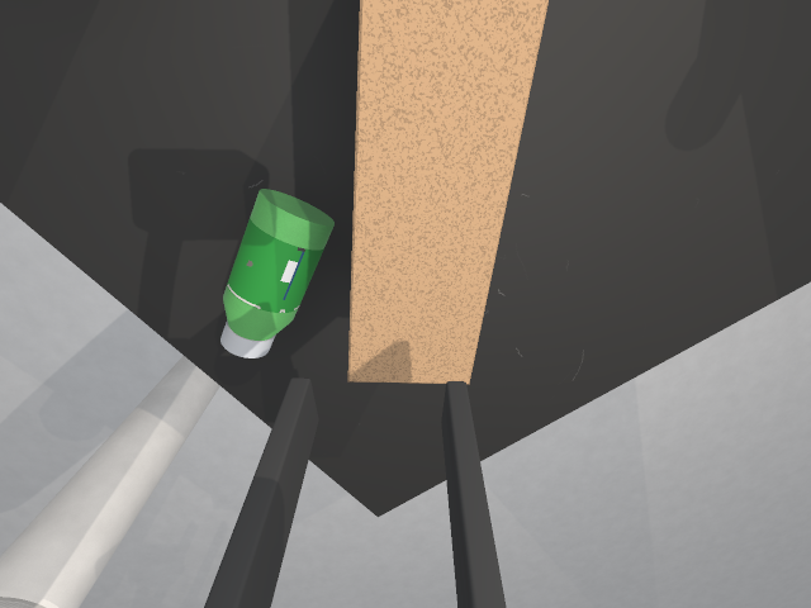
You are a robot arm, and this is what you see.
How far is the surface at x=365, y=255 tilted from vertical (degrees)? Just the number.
90

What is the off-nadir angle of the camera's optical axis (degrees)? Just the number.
25

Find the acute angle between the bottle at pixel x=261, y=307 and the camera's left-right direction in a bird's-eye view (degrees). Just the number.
63

